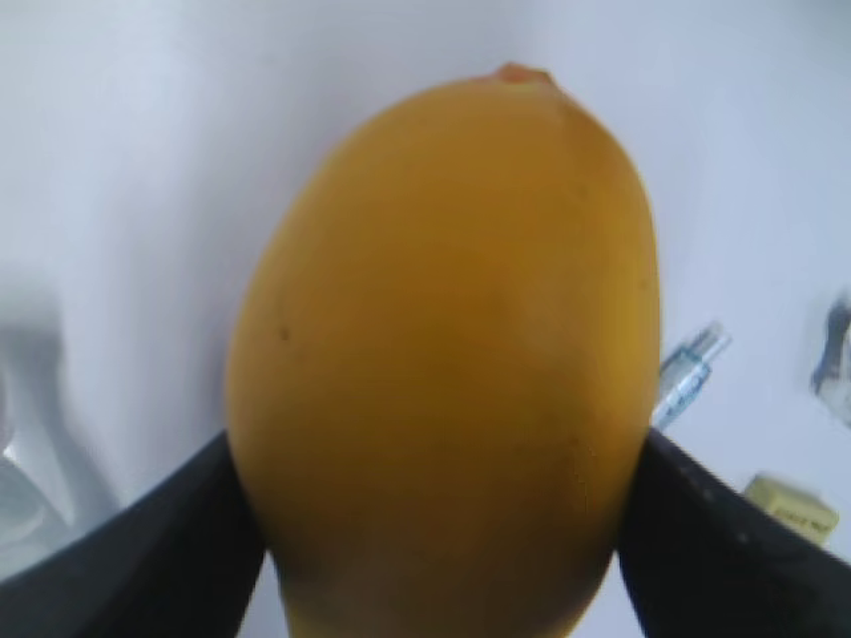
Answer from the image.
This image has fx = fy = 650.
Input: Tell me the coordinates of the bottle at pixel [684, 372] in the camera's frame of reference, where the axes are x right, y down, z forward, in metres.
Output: (0.080, 0.024, 0.203)
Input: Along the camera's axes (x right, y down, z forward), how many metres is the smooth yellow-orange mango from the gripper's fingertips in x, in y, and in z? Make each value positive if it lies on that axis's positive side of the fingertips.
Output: (0.000, -0.027, -0.042)
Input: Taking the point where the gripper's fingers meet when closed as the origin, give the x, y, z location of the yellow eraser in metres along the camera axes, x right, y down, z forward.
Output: (0.123, 0.037, 0.109)
